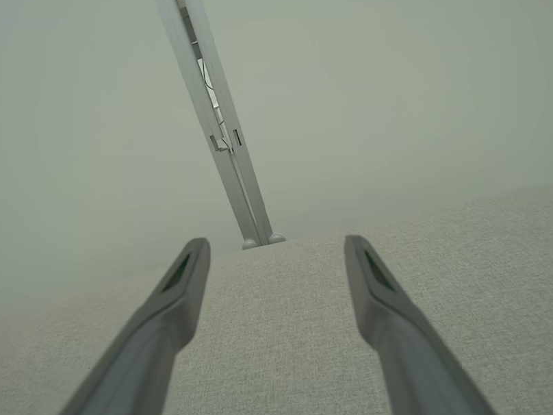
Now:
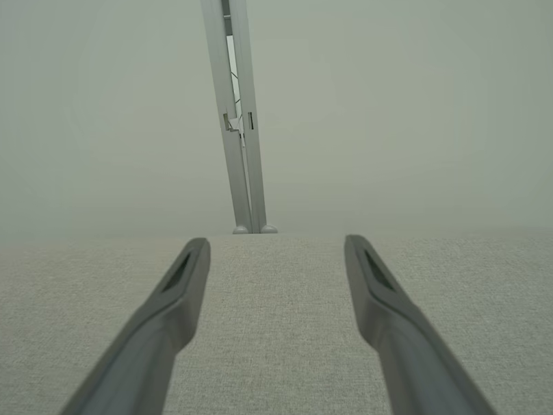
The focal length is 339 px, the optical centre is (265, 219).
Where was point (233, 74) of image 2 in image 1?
[212, 97]
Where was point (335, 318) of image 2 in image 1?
[340, 319]
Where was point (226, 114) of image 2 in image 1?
[213, 136]
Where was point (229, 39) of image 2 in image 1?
[201, 62]
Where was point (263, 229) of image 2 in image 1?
[271, 239]
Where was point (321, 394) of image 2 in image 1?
[332, 398]
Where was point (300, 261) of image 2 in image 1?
[302, 267]
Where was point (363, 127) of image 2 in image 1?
[348, 121]
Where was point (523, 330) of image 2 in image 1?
[527, 299]
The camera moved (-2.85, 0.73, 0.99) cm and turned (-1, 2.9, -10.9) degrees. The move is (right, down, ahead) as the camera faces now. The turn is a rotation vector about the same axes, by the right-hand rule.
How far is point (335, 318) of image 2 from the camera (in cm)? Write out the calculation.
Same point in image 1: (340, 319)
Lens distortion: small
Corrected for the turn = (340, 319) rotated by (1, -2.9, 10.9) degrees = (303, 322)
Disparity in x = 303 - 335 = -32 px
Pixels from centre = 303 - 265 = 38 px
Depth = (focal length * move right - pixels from centre * move ahead) / disparity = (339 * (-2.85) - 38 * 0.99) / (-32) = (-966.15 - 37.62) / (-32) = -1003.77 / (-32) = 31.4 cm
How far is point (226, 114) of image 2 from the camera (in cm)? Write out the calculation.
Same point in image 1: (213, 136)
Lens distortion: small
Corrected for the turn = (213, 136) rotated by (1, -2.9, 10.9) degrees = (213, 119)
Disparity in x = 213 - 226 = -13 px
Pixels from centre = 213 - 265 = -52 px
Depth = (focal length * move right - pixels from centre * move ahead) / disparity = (339 * (-2.85) - (-52) * 0.99) / (-13) = (-966.15 - (-51.48)) / (-13) = -914.67 / (-13) = 70.4 cm
